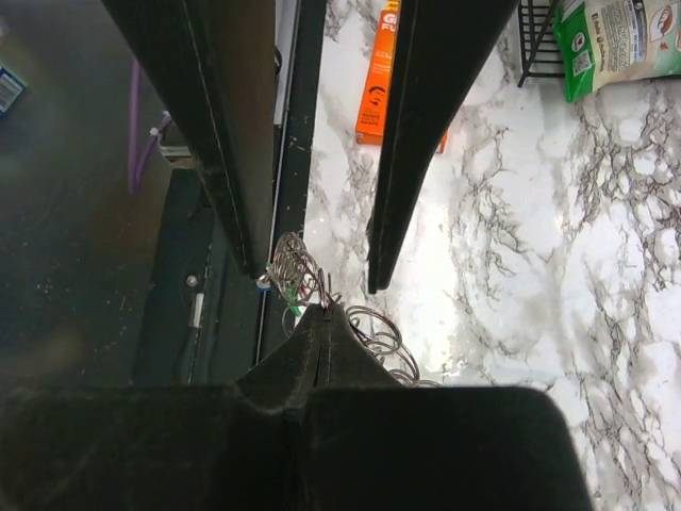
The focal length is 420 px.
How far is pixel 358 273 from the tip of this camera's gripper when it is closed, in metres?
0.284

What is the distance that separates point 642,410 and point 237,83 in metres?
0.441

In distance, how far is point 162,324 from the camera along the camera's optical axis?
1.421 feet

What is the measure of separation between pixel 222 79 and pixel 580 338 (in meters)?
0.418

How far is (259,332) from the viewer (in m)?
0.424

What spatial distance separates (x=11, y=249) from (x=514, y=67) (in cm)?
62.9

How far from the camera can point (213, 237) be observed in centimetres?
45.8

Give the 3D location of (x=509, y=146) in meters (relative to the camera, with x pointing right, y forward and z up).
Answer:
(0.184, 0.462, 0.124)

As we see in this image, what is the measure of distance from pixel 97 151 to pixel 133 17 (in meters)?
0.535

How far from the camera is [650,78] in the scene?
47.1 cm

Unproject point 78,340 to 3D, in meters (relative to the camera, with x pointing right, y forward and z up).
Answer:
(-0.280, 0.437, -0.087)

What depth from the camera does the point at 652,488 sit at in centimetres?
34.9

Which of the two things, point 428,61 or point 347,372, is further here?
point 347,372

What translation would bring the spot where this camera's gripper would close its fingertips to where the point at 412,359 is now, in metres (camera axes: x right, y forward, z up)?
(0.072, 0.251, -0.077)

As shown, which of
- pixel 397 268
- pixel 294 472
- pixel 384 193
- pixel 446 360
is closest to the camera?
pixel 294 472

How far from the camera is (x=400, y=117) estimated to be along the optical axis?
0.231 feet

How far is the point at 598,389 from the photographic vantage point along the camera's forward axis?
14.82 inches

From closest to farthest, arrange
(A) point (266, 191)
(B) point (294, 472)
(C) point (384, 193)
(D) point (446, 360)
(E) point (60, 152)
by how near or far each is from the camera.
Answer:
(B) point (294, 472)
(C) point (384, 193)
(A) point (266, 191)
(D) point (446, 360)
(E) point (60, 152)

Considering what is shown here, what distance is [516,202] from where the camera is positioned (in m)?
0.440

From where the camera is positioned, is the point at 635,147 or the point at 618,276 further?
the point at 635,147

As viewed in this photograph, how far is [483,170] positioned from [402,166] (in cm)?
41.1

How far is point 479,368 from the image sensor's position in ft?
1.286

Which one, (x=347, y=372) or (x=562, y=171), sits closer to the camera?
(x=347, y=372)

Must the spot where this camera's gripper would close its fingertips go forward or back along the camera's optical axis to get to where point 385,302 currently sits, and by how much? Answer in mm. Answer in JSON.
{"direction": "forward", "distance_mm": 271}

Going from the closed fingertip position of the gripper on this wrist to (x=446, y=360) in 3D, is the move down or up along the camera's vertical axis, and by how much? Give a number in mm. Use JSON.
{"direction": "down", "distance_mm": 78}

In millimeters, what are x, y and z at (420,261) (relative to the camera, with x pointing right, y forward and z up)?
(80, 430, -4)

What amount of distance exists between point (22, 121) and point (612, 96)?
28.60 inches
